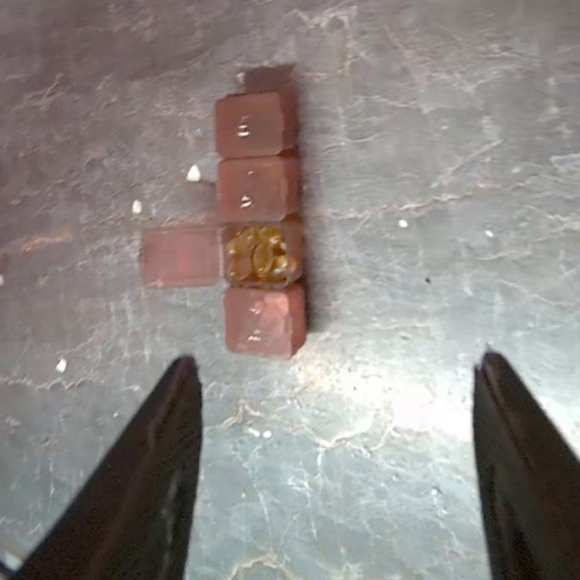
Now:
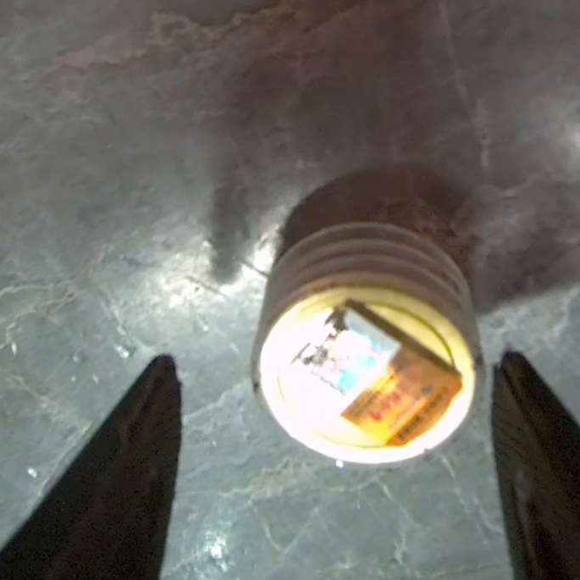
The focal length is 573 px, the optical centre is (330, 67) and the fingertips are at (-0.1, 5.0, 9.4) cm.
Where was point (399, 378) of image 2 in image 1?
out of view
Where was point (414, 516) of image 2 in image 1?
out of view
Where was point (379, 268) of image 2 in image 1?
out of view
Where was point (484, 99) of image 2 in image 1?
out of view
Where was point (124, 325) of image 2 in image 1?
[552, 91]
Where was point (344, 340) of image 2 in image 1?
out of view
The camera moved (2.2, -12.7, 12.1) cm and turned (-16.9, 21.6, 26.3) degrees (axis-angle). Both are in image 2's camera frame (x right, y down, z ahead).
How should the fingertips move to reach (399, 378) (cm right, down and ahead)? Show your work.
Match in image 1: out of view, so can't triangulate
Estimated depth ~ 9.3 cm
Right of the camera ~ 1.1 cm
Down from the camera ~ 4.7 cm
Offset = (right, down, depth) - fingertips = (1.1, 4.7, 9.3) - (-0.1, 5.0, 9.4) = (1.2, -0.3, -0.1) cm
Between the fingers? yes
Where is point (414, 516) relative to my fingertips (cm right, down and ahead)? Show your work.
Match in image 1: out of view, so can't triangulate
Estimated depth ~ 12.6 cm
Right of the camera ~ 1.9 cm
Down from the camera ~ 9.3 cm
Offset = (right, down, depth) - fingertips = (1.9, 9.3, 12.6) - (-0.1, 5.0, 9.4) = (2.0, 4.3, 3.2) cm
Between the fingers? no
